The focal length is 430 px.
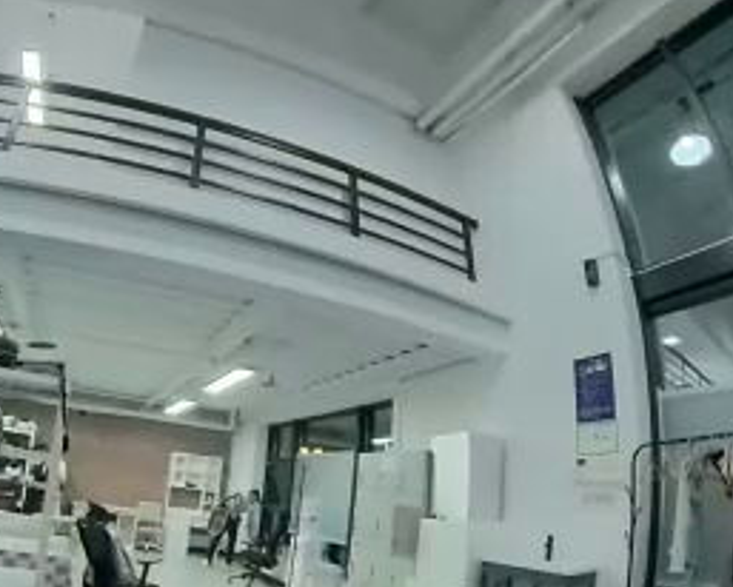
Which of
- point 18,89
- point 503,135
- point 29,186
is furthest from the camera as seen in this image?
point 503,135

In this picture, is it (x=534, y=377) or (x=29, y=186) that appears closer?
(x=29, y=186)

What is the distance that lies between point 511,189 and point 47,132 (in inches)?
149.13

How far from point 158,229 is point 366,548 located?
325.5 centimetres

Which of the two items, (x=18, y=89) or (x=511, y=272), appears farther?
(x=511, y=272)

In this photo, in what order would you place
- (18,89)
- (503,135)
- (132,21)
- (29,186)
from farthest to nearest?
(503,135) > (132,21) > (18,89) > (29,186)

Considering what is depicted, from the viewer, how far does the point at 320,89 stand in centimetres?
425.7

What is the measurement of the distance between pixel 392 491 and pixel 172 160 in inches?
126.16

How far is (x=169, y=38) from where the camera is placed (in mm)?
3540

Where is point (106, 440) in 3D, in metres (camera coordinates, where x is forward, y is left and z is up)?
(5.421, 3.780, -2.144)

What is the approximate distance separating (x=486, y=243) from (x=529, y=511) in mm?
2318

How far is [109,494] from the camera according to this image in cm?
510.0

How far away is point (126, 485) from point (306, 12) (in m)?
6.485

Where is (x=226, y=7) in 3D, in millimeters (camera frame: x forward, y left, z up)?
(3713, 1014, 2671)

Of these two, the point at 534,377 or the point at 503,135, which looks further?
the point at 503,135

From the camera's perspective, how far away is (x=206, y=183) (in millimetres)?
2889

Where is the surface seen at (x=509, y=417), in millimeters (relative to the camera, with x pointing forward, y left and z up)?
(3617, -1177, -931)

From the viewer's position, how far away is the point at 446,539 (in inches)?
120.13

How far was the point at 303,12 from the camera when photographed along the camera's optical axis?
167.60 inches

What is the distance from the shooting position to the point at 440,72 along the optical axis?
17.071 feet

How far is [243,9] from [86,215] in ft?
9.235

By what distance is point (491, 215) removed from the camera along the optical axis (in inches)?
172.64

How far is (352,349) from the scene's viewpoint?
15.144 feet
